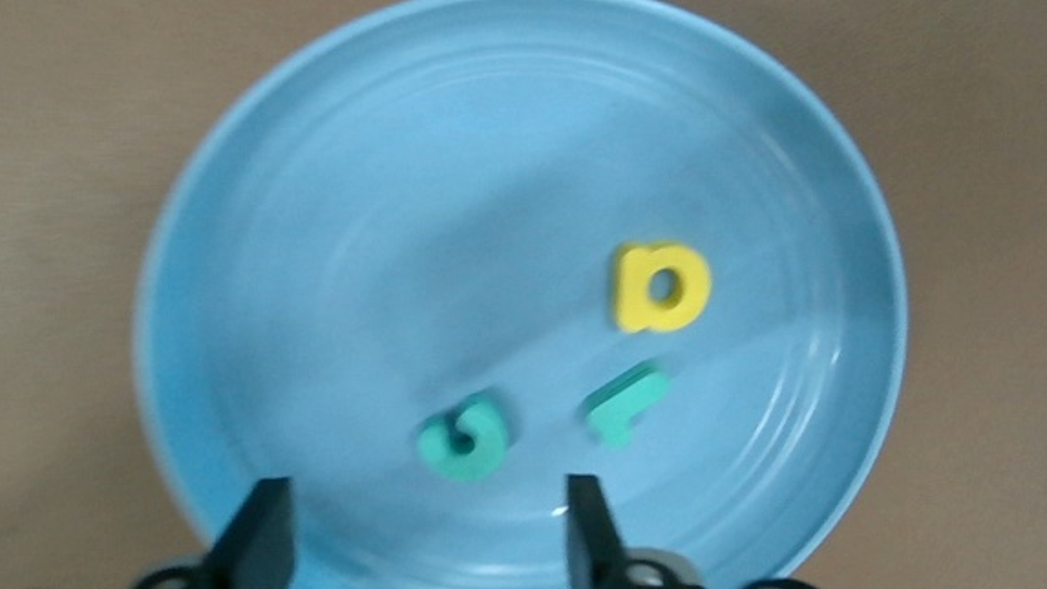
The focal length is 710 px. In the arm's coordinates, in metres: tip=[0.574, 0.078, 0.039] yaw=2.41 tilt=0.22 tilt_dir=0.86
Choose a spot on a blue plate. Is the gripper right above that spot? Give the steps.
Blue plate: pixel (386, 242)
Where the gripper would land: (438, 410)
Error right in the picture ≈ -0.013 m
Error up in the picture ≈ 0.050 m
Picture right, in the arm's axes = (cos(yaw), sin(yaw)) = (cos(2.41), sin(2.41)) = (-0.744, 0.668)
Picture up, in the arm's axes = (-sin(yaw), cos(yaw)) = (-0.668, -0.744)
Move = error right × picture right + error up × picture up = -0.013 × (-0.744, 0.668) + 0.050 × (-0.668, -0.744) = (-0.024, -0.046) m
New position = tip + move = (0.574, 0.078) + (-0.024, -0.046) = (0.550, 0.032) m
Length of the move = √((-0.024)² + (-0.046)²) = 0.052 m
Lined up (within 0.02 m)? 0.052 ≥ 0.02, so no
